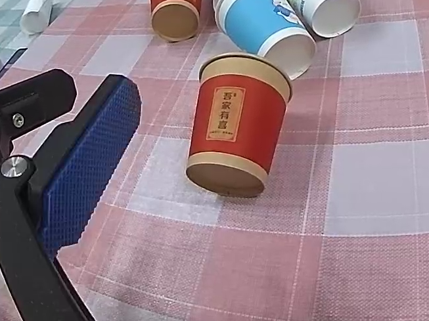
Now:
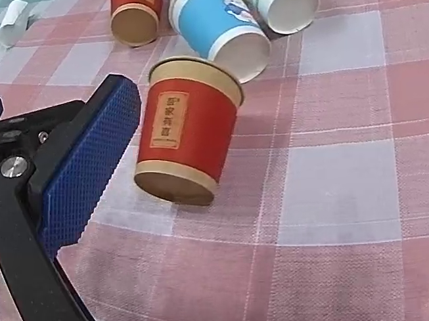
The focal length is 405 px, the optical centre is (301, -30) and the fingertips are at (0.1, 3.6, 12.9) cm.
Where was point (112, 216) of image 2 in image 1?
[157, 207]
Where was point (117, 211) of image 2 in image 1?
[162, 202]
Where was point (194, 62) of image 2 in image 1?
[250, 59]
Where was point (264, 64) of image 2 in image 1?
[308, 64]
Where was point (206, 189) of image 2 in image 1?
[259, 181]
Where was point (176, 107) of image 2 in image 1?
[233, 102]
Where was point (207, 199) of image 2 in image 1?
[255, 191]
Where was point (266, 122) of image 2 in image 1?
[311, 119]
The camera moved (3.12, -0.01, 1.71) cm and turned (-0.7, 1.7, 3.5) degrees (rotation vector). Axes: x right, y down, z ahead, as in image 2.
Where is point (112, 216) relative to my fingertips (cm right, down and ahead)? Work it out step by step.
Match in image 1: (157, 207)
Lens distortion: too large to triangulate
Depth ≈ 22.4 cm
Right of the camera ≈ -13.4 cm
Down from the camera ≈ 17.5 cm
From the fingertips = (right, down, depth) − fingertips = (-13.4, 17.5, 22.4) − (0.1, 3.6, 12.9) = (-13.5, 13.9, 9.5) cm
Between the fingers? no
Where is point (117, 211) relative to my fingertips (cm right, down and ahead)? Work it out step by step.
Match in image 1: (162, 202)
Lens distortion: too large to triangulate
Depth ≈ 22.8 cm
Right of the camera ≈ -13.2 cm
Down from the camera ≈ 17.2 cm
From the fingertips = (right, down, depth) − fingertips = (-13.2, 17.2, 22.8) − (0.1, 3.6, 12.9) = (-13.3, 13.6, 9.9) cm
Between the fingers? no
